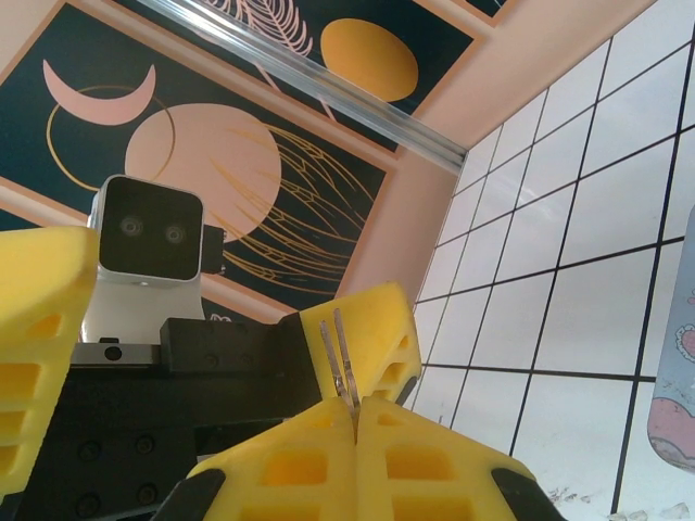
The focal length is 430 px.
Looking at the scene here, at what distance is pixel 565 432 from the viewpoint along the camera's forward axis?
30.9cm

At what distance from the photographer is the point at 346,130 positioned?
0.803 m

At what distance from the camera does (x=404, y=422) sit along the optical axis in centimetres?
7.8

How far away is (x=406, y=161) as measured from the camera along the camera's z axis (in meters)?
0.824

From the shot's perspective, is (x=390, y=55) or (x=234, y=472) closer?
(x=234, y=472)

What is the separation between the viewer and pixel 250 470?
6.4 cm

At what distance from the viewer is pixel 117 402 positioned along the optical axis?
0.465 ft

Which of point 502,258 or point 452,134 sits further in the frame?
point 452,134

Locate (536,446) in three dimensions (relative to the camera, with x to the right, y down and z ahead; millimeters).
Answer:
(146, 140, 328)

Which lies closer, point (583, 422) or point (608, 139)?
point (583, 422)

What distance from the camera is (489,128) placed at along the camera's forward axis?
73.1 cm

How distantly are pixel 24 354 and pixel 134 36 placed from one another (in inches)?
31.89

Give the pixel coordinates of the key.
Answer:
[343,356]

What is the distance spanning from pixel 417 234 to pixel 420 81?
264 millimetres

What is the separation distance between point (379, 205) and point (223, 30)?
1.353 feet

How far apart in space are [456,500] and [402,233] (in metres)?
0.742

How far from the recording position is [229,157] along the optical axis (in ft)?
2.396

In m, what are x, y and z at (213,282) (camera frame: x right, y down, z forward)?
(-0.214, 0.028, 0.686)
